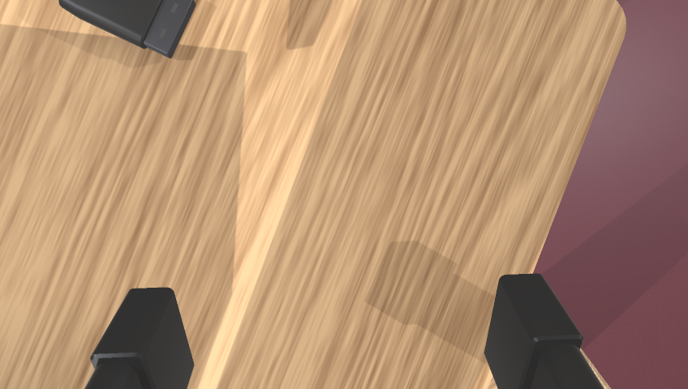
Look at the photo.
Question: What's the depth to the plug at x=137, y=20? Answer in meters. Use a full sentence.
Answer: From the viewpoint of this photo, the plug at x=137, y=20 is 0.147 meters away.

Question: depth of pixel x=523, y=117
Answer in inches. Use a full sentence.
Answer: Along the camera's viewing axis, pixel x=523, y=117 is 7.1 inches out.

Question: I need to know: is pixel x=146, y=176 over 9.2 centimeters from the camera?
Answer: yes

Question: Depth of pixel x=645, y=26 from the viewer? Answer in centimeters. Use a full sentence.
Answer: In camera coordinates, pixel x=645, y=26 has a depth of 103.8 centimeters.

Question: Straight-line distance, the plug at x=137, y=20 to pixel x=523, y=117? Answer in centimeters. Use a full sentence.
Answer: Pixel x=523, y=117 lies at a distance from the plug at x=137, y=20 of about 15.2 centimeters.

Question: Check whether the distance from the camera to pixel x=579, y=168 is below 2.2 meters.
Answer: yes

